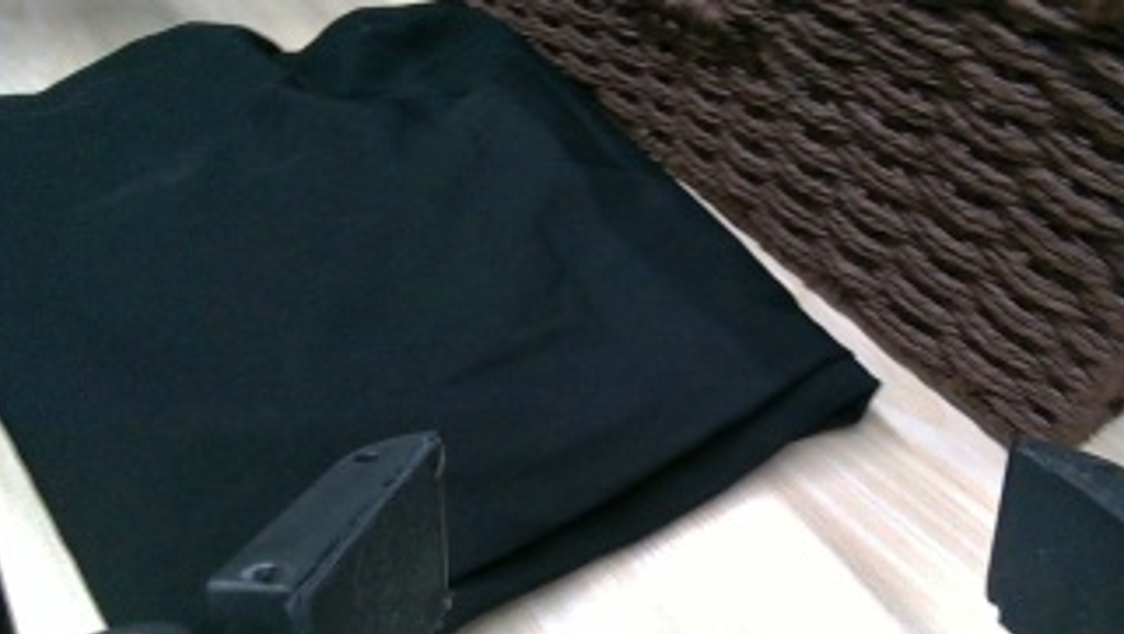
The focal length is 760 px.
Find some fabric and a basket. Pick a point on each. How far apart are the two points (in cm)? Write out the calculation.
Fabric: pixel (271, 257), depth: about 22.1 cm
Basket: pixel (1034, 173), depth: about 17.5 cm
Offset across the image: about 19.9 cm
Depth offset = 22.1 - 17.5 = 4.6 cm
Total distance = sqrt(offset across the image^2 + depth offset^2) = sqrt(19.9^2 + 4.6^2) = 20.4 cm
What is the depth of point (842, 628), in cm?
18.8
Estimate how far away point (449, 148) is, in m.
0.24
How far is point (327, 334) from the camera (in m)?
0.21
